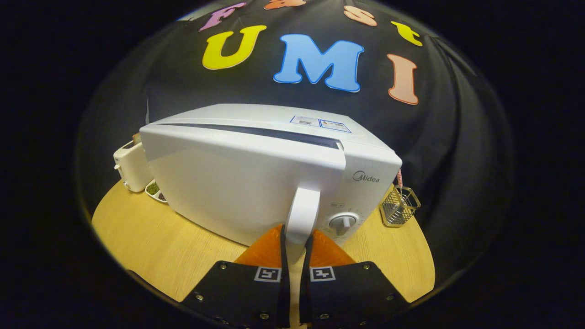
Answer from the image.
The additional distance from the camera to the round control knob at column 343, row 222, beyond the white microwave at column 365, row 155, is five centimetres.
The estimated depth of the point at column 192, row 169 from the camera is fourteen centimetres.
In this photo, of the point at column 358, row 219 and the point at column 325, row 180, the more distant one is the point at column 358, row 219.
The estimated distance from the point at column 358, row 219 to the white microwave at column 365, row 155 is eleven centimetres.
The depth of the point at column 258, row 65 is forty-six centimetres.
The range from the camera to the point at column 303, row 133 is fifteen centimetres.
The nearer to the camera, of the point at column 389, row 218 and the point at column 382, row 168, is the point at column 382, row 168.
